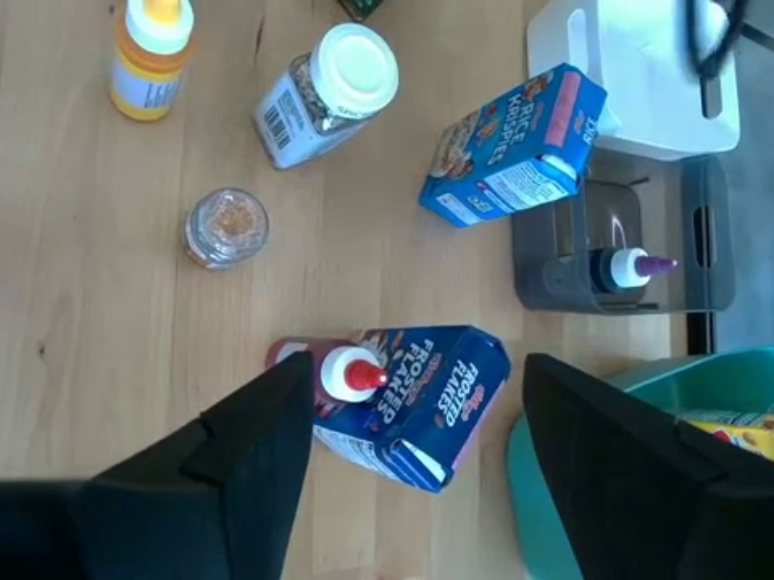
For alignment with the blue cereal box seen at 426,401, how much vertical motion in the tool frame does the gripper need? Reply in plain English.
The gripper's vertical error to the blue cereal box seen at 426,401, expressed in its own frame, is 82 millimetres down.
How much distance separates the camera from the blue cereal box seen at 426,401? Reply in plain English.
By my estimate, the blue cereal box seen at 426,401 is 248 millimetres from the camera.
